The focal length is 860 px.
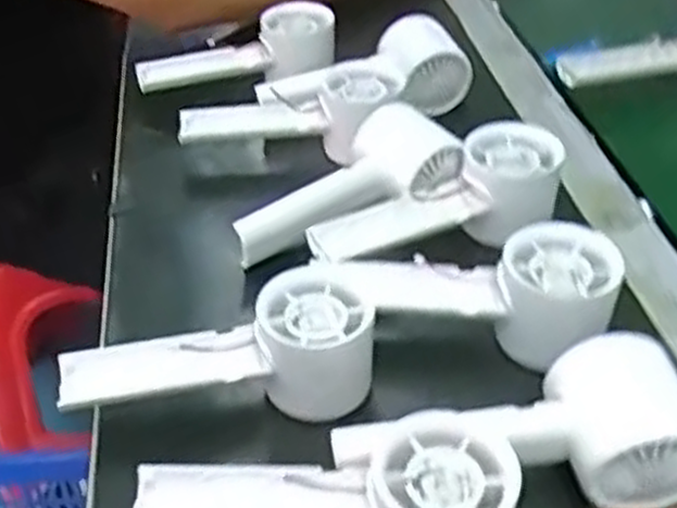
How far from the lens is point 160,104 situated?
2.140ft

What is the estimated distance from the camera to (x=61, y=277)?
1018mm

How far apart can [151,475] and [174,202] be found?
0.266m

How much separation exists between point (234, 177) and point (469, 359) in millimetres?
222

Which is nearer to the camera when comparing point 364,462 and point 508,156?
point 364,462

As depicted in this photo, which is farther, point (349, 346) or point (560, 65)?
point (560, 65)

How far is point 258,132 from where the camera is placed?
0.619 meters

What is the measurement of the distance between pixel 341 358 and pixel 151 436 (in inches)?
4.49

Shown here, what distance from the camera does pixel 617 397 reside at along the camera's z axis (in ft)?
1.305

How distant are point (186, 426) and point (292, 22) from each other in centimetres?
37.6

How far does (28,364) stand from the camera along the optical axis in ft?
3.696

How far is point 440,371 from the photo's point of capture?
503 millimetres

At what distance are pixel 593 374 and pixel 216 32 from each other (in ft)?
1.608

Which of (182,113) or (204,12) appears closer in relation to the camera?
(182,113)

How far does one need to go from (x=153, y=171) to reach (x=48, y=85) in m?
0.294

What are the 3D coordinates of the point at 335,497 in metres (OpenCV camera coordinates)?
(-0.002, 0.102, 0.363)

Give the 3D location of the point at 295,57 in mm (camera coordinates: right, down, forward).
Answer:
(-35, -152, 667)

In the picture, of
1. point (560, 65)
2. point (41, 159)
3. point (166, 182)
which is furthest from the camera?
point (41, 159)

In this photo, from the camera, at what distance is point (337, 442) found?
39.0cm

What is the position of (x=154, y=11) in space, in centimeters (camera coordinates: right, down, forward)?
(-16.6, -21.9, 76.4)

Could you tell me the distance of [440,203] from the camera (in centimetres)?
53.3

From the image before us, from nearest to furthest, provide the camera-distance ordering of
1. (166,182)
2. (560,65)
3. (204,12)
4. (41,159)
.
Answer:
(166,182), (560,65), (204,12), (41,159)

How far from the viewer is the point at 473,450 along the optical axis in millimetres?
365
